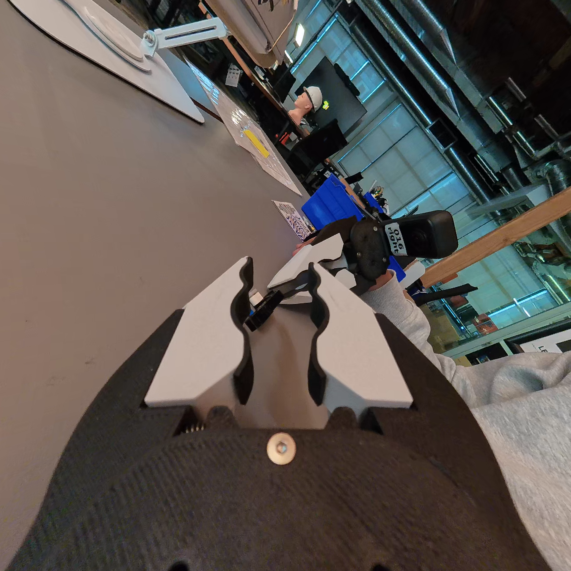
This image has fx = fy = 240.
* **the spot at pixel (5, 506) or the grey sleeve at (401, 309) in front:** the spot at pixel (5, 506)
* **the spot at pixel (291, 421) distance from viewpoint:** 18 centimeters
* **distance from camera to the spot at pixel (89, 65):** 24 centimeters
